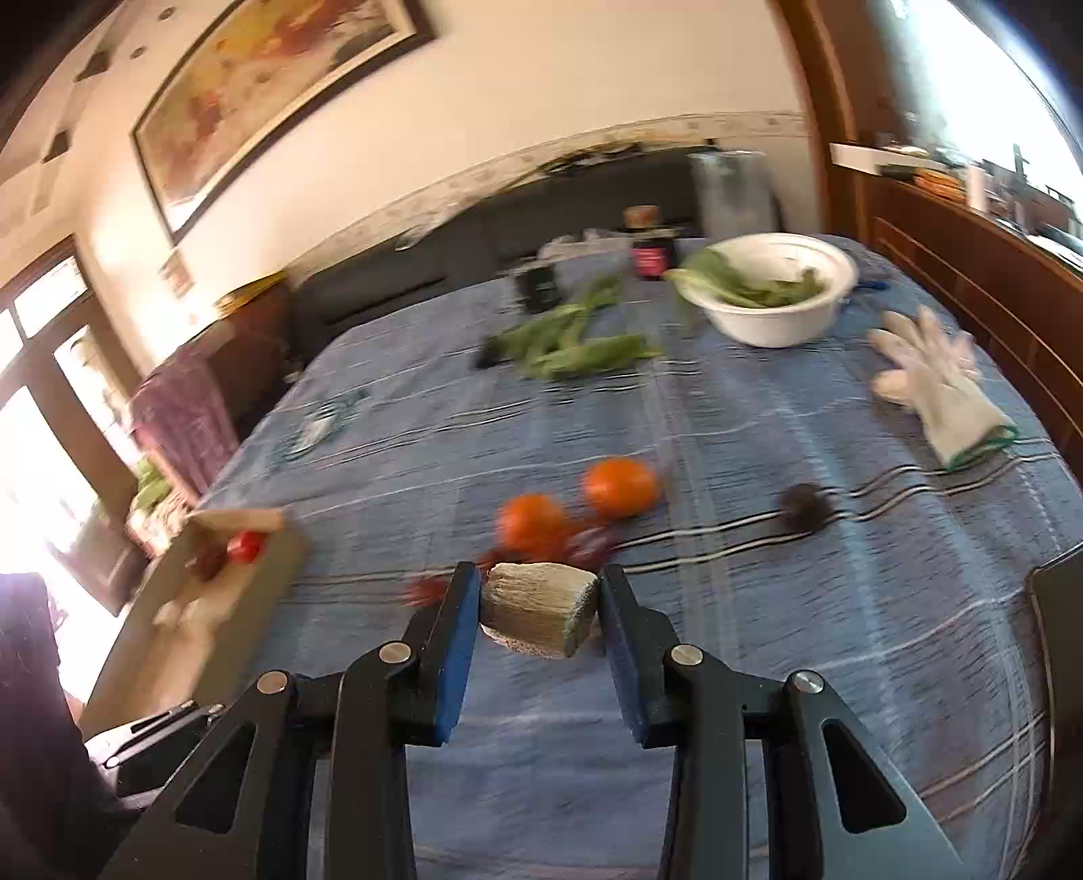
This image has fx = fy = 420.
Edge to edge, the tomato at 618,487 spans 3.9 centimetres.
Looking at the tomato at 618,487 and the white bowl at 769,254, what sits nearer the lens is the tomato.
